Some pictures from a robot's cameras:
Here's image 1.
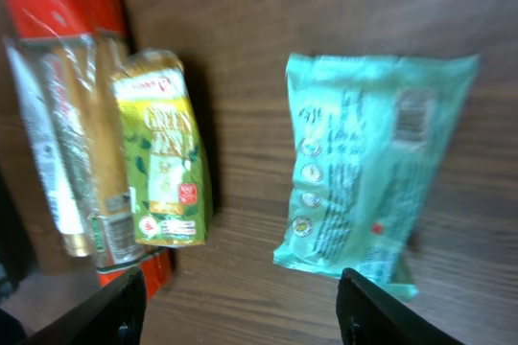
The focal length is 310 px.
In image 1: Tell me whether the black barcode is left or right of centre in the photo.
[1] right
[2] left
[1] right
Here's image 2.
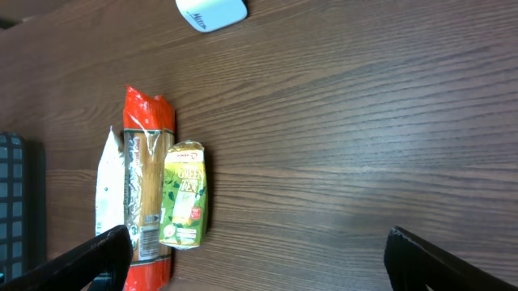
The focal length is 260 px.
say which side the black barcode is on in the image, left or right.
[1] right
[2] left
[2] left
